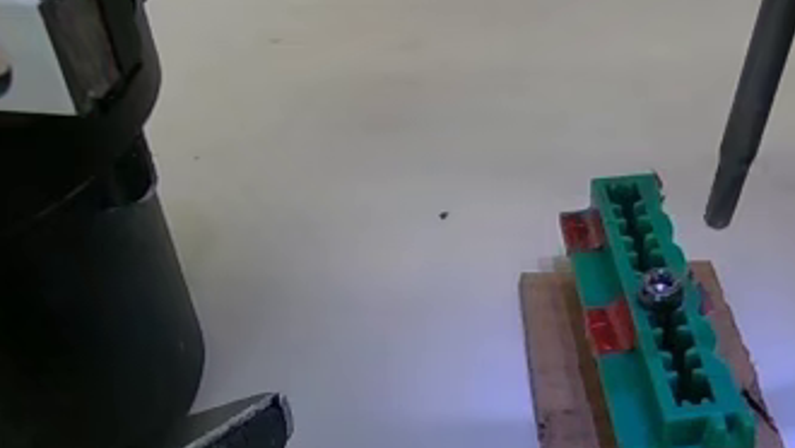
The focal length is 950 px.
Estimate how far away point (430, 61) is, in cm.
17.6
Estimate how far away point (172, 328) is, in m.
0.108
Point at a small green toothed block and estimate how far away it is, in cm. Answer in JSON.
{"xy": [685, 422], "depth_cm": 9.6}
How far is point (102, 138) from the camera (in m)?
0.084
